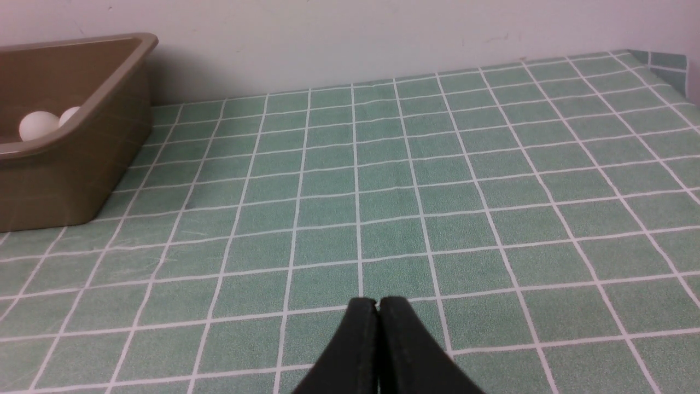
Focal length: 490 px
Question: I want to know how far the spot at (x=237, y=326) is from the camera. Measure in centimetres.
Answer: 30.6 cm.

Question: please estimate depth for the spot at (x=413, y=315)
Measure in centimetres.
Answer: 10.4 cm.

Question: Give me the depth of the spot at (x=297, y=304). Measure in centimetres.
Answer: 31.5 cm.

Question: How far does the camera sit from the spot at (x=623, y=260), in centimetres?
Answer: 31.8 cm.

